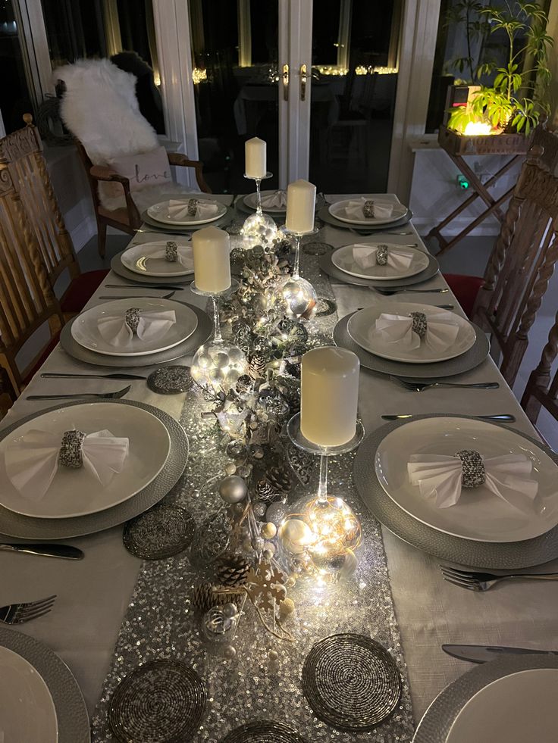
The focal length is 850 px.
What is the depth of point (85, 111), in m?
3.650
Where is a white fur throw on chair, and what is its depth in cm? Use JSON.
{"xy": [108, 123], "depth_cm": 375.6}
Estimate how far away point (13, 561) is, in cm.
119.3
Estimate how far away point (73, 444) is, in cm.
132.0
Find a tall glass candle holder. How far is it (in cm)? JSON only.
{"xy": [321, 518], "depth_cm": 119.6}
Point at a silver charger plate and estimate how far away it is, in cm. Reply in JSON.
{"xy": [414, 369], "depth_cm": 159.5}
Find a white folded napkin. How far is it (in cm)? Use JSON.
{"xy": [495, 473], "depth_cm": 129.6}
